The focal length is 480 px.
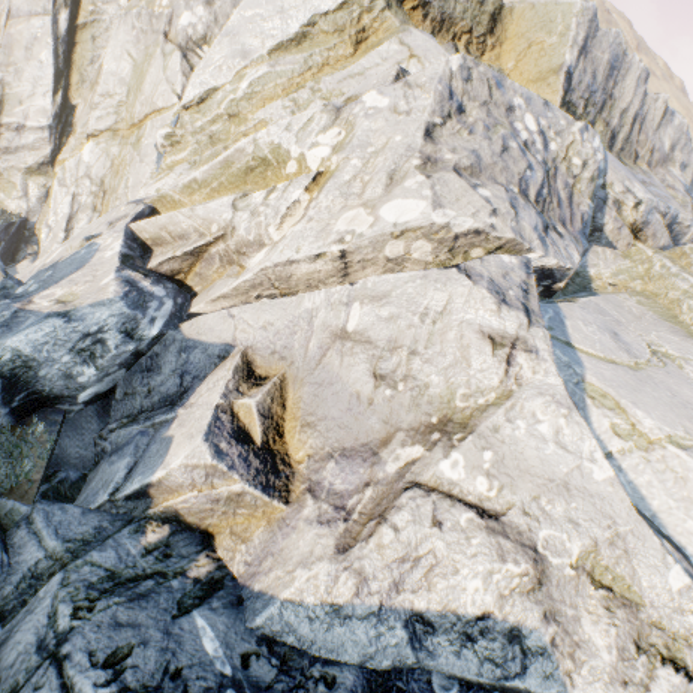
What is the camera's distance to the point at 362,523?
5380 millimetres

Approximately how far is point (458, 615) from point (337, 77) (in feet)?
47.6

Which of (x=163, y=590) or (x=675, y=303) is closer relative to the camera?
(x=163, y=590)

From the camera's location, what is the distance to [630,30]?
59643 millimetres

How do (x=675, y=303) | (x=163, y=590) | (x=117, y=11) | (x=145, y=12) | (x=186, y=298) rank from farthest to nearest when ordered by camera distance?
1. (x=117, y=11)
2. (x=145, y=12)
3. (x=675, y=303)
4. (x=186, y=298)
5. (x=163, y=590)

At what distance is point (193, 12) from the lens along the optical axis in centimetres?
1696

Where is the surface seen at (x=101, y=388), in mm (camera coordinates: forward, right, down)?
(8679, -4515, 733)

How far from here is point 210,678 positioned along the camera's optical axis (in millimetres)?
4384

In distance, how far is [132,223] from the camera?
10.7 m

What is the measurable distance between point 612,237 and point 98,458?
1488cm

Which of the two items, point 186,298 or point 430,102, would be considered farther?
point 186,298

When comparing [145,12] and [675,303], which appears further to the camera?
[145,12]

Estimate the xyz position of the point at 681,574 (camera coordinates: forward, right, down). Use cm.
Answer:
(471, 300, 201)

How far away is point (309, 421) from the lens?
22.5ft

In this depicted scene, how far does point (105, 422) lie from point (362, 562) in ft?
20.2

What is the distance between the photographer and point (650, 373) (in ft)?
28.6

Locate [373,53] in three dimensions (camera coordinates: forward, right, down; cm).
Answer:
(1400, 83, -910)

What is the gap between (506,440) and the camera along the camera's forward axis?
5438mm

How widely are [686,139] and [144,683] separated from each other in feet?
97.3

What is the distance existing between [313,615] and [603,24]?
73218mm

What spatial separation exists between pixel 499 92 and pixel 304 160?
4967 mm

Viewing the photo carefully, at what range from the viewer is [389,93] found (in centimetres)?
935

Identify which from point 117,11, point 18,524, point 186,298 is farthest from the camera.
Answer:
point 117,11
